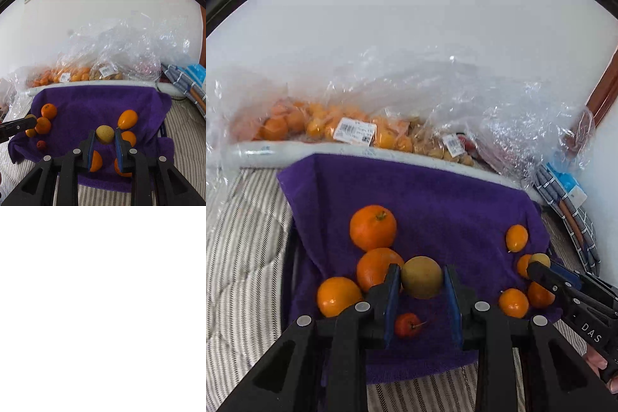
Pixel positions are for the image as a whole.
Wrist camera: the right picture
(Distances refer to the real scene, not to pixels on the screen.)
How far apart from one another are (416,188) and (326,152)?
0.370 feet

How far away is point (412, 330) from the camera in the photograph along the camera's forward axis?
124mm

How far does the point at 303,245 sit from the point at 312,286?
34mm

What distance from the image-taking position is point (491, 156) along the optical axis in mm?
302

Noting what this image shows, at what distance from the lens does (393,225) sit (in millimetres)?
167

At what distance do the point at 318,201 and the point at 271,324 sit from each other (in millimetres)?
121

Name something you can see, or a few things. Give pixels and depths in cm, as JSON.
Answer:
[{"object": "white roll", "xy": [266, 155], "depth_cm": 17.7}, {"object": "small red fruit", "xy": [407, 325], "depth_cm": 12.5}, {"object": "round yellow-green fruit", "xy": [421, 279], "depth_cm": 10.7}, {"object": "purple towel", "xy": [440, 203], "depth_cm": 24.3}]

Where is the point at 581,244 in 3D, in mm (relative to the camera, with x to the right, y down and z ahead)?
(354, 74, 286)

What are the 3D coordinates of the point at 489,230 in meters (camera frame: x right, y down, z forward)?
(0.101, 0.032, 0.241)

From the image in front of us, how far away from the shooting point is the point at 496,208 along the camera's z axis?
0.896 feet

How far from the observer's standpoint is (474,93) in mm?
293

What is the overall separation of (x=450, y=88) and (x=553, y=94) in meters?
0.197

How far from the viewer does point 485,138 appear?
0.305m

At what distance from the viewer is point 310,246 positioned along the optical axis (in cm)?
14.0

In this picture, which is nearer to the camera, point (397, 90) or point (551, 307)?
point (551, 307)

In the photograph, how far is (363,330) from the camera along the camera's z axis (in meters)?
0.065

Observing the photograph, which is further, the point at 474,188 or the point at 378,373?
the point at 474,188

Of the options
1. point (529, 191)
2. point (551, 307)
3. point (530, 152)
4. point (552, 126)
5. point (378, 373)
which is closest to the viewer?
point (378, 373)
